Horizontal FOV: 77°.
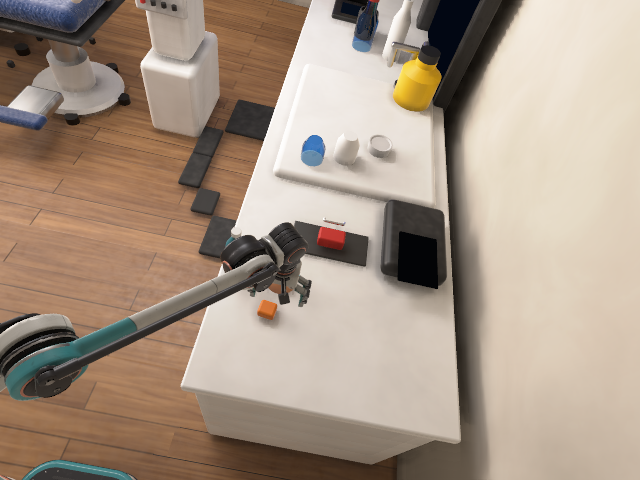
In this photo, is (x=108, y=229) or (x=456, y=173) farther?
(x=108, y=229)

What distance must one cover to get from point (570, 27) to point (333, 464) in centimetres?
204.6

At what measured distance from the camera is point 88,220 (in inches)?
97.93

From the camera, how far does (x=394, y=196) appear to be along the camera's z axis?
1.719 m

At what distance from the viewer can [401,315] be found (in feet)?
4.729

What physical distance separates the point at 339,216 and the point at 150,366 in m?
1.282

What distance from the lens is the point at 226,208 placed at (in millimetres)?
2715

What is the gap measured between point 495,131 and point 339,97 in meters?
0.766

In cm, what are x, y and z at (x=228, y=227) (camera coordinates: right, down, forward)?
(-58.4, -8.0, 257.2)

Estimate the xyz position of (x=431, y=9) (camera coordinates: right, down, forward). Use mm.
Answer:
(705, -1458, 2549)

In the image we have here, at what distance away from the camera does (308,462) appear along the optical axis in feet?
6.392

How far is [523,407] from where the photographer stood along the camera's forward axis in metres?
1.137

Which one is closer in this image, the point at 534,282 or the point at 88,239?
the point at 534,282

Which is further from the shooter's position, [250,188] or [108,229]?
[108,229]

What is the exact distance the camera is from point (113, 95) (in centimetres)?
304.0

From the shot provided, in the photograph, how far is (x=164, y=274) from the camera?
2371mm

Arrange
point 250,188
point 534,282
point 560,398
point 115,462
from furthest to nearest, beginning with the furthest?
point 115,462
point 250,188
point 534,282
point 560,398

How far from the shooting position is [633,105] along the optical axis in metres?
0.975

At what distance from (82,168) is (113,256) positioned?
29.81 inches

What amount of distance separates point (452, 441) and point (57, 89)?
3.369m

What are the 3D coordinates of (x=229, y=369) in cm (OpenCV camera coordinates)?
(-27.8, 39.8, 123.6)

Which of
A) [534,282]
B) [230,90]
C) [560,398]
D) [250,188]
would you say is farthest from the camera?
[230,90]

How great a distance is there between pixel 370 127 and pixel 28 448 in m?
2.135
